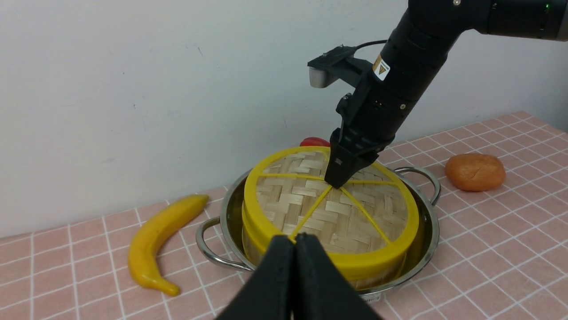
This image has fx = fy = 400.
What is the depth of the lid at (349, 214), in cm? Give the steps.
True size ~ 21.1 cm
Opposite edges: (245, 186), (415, 233)
Size in pixels = sqrt((415 - 245)**2 + (233 - 186)**2) = 176 px
Distance from the camera = focal length * true size / size in pixels = 400 * 21.1 / 176 = 48.0 cm
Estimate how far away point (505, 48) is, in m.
0.780
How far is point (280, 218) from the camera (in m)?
0.464
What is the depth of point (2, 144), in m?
0.498
